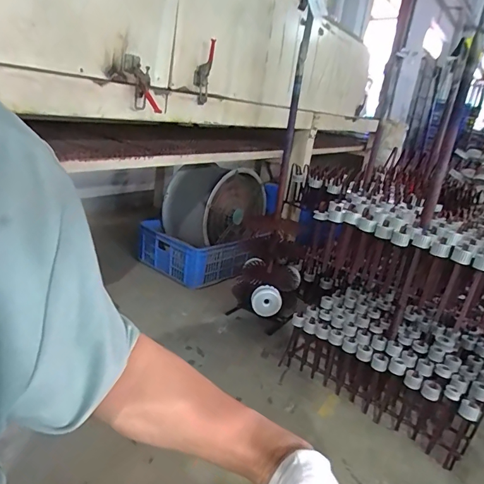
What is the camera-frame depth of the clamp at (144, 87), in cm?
91.7
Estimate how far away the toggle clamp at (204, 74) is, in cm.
110.5
